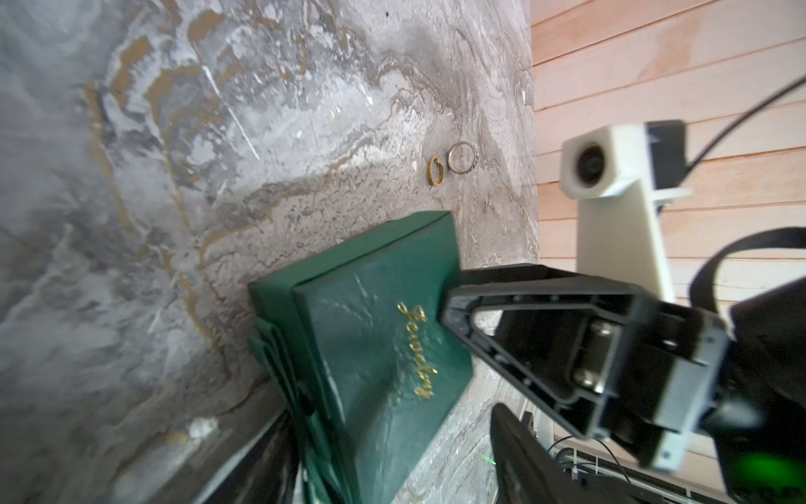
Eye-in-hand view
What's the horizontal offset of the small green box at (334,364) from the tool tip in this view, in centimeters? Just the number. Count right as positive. -1.8
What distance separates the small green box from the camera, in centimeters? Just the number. 8.2
